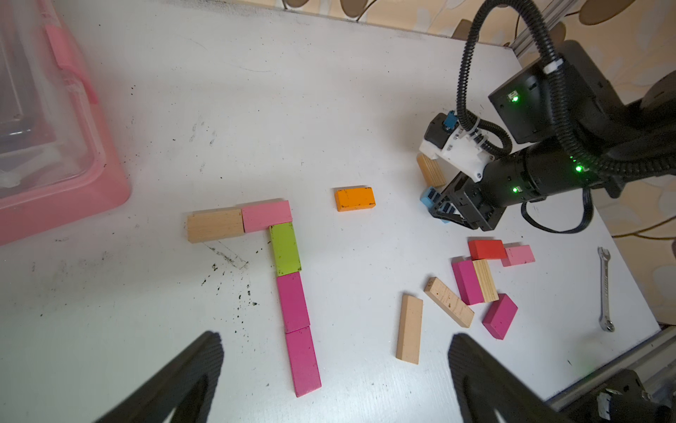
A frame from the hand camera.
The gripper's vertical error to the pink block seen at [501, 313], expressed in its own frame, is 0.20 meters down.
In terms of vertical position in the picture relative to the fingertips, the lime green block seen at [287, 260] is further up.
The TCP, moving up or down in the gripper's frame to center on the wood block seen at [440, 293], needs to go 0.16 meters down.
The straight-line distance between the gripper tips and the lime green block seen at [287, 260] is 0.20 meters.
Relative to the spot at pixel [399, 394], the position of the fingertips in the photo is higher.
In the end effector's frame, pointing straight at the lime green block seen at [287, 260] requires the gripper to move down.
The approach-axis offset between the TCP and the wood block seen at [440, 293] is 0.19 meters.
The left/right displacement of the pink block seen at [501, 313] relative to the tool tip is 0.25 meters to the right.
